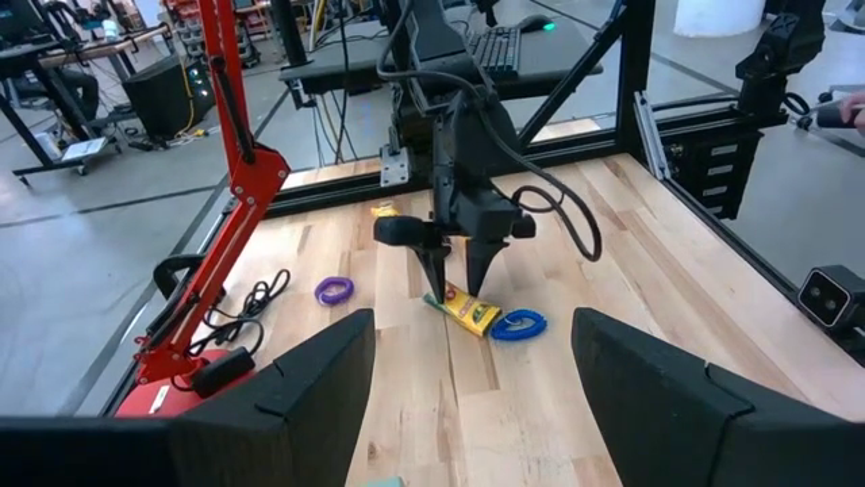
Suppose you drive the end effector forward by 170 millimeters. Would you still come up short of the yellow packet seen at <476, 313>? Yes
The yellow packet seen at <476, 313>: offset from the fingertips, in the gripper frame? Right 33 millimeters, down 179 millimeters, forward 338 millimeters
